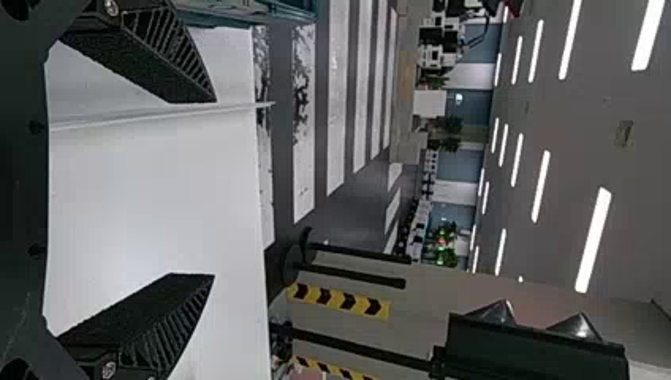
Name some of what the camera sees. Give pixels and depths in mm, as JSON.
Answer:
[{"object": "grey ceiling", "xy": [617, 167], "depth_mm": 3330}]

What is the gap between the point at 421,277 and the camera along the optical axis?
286.4 cm

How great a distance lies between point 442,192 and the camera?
13959 mm

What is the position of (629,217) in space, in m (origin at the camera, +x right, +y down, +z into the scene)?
(2.621, 0.262, 3.037)

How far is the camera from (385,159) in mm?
6250

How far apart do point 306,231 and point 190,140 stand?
2.503 meters

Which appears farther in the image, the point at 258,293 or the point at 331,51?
the point at 331,51

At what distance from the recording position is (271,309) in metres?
2.434

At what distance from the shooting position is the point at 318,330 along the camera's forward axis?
265.2 centimetres

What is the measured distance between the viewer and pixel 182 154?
1.442 ft

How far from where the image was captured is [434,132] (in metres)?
13.659

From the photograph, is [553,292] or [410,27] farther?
[410,27]

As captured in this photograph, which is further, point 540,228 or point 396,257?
point 540,228

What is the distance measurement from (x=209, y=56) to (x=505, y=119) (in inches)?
435.09

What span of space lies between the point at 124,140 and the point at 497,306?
1882mm

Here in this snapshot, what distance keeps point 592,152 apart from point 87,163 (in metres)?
4.839

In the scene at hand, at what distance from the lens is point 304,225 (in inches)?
113.36

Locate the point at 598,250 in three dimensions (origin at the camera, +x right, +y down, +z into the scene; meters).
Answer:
(2.703, 0.643, 3.490)
